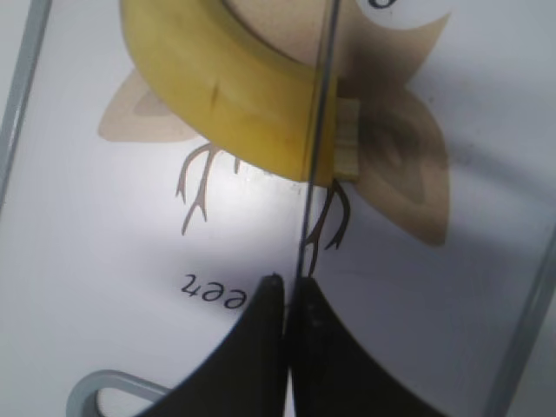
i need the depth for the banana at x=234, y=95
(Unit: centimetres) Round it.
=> approximately 13cm
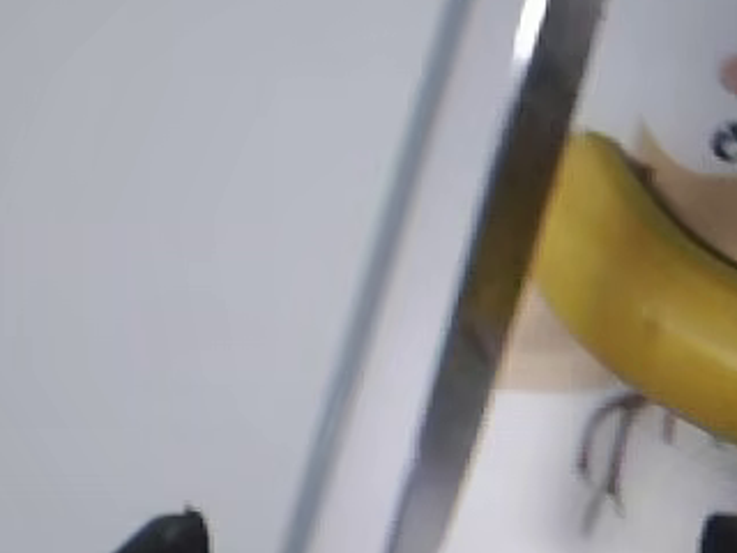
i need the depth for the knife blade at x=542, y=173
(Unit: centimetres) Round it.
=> approximately 27cm
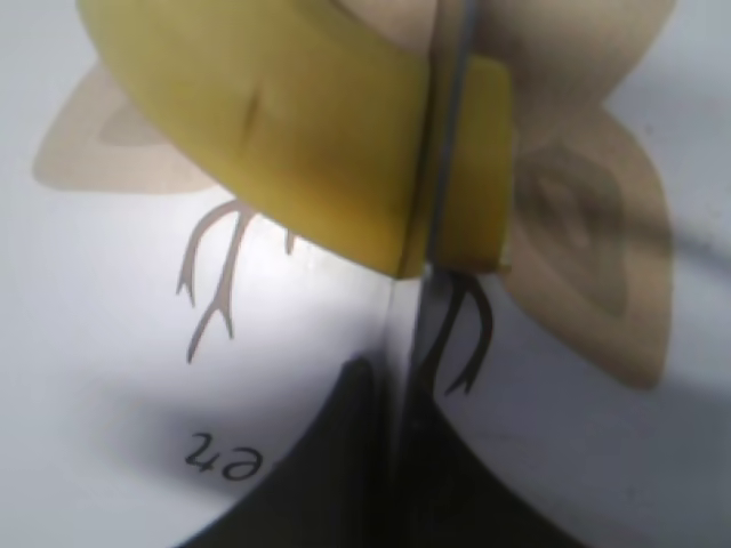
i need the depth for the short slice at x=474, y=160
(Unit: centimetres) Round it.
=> approximately 8cm
